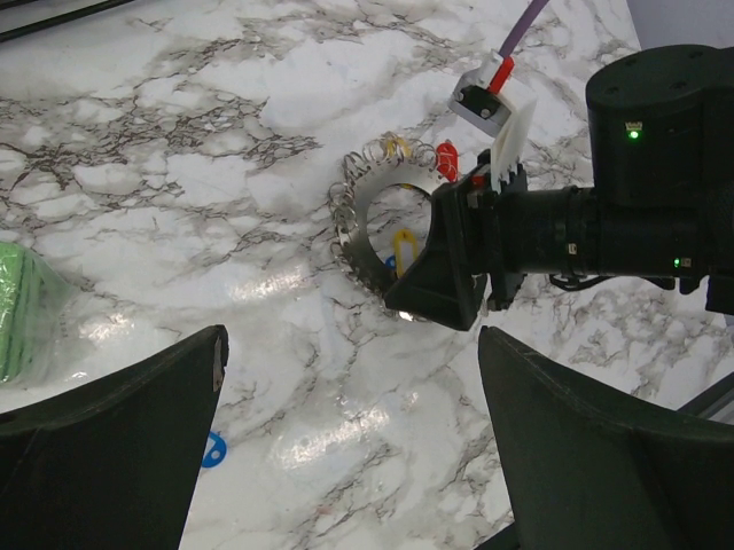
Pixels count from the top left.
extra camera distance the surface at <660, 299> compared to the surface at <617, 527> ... 0.509 m
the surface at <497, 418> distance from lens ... 0.130 m
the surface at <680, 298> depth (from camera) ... 0.600 m
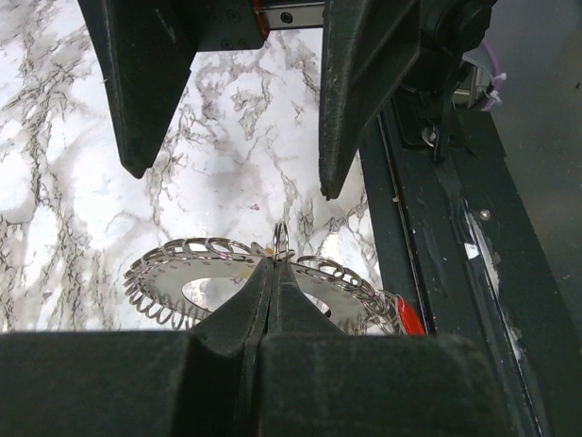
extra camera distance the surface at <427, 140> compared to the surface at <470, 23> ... 0.075 m
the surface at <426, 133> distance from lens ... 0.397 m
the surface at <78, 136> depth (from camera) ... 0.365 m
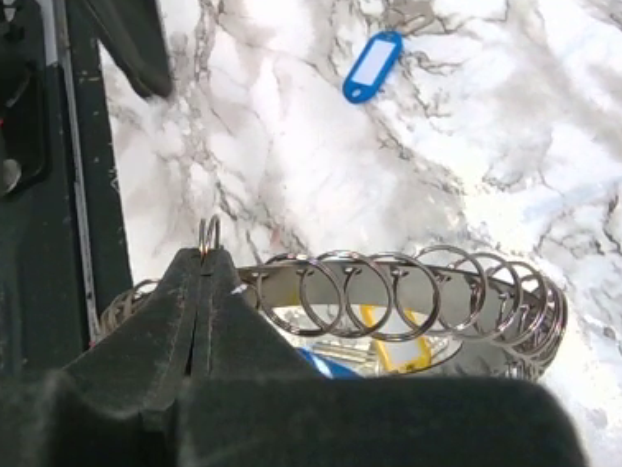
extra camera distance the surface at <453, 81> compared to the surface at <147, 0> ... 0.235 m
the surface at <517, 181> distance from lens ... 0.321 m
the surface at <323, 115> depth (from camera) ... 0.375 m
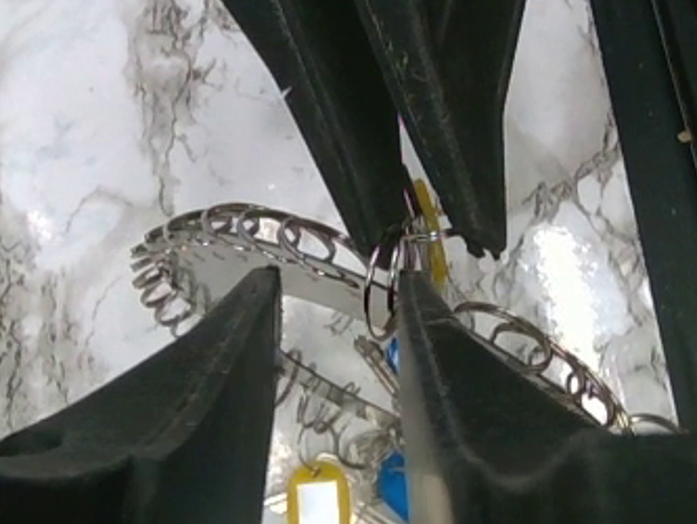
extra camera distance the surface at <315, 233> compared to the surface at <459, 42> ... 0.033 m
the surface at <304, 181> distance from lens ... 0.351 m
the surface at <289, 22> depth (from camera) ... 0.136 m
